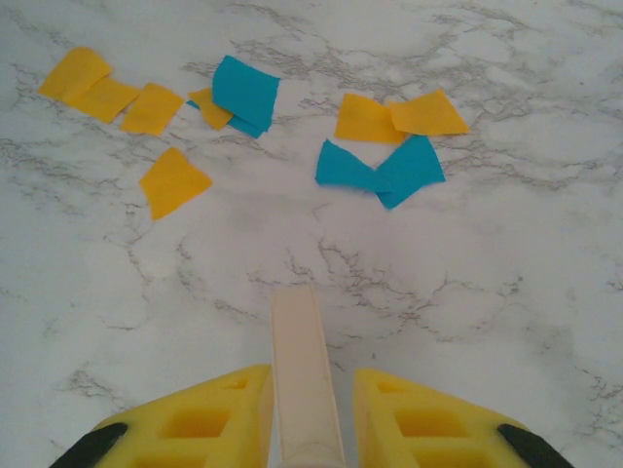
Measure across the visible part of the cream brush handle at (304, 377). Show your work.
Actual size ≈ 1.2 cm
Endpoints: (274, 380), (330, 376)
Size in the image = √((330 - 274)² + (380 - 376)²) = 56 px
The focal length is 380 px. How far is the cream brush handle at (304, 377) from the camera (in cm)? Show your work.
Distance from the camera = focal length × actual size / size in the image = 380 × 1.2 / 56 = 8.1 cm
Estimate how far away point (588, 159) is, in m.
0.320
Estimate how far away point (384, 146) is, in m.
0.318
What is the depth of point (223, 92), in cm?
33.0
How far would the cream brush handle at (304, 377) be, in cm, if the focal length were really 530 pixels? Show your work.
Distance from the camera = focal length × actual size / size in the image = 530 × 1.2 / 56 = 11.4 cm
